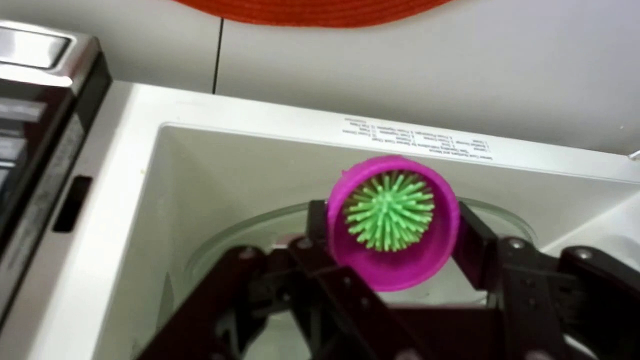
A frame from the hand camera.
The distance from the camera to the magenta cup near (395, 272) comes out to 0.167 meters.
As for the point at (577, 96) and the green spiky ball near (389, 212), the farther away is the point at (577, 96).
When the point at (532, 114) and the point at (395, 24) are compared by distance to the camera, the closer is the point at (395, 24).
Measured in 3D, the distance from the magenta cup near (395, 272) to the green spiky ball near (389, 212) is 0.030 meters.
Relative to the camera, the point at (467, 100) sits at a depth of 0.298 meters.
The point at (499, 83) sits 0.285 meters from the camera.
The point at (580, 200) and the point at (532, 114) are 0.095 meters apart.
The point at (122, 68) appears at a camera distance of 0.259 meters.
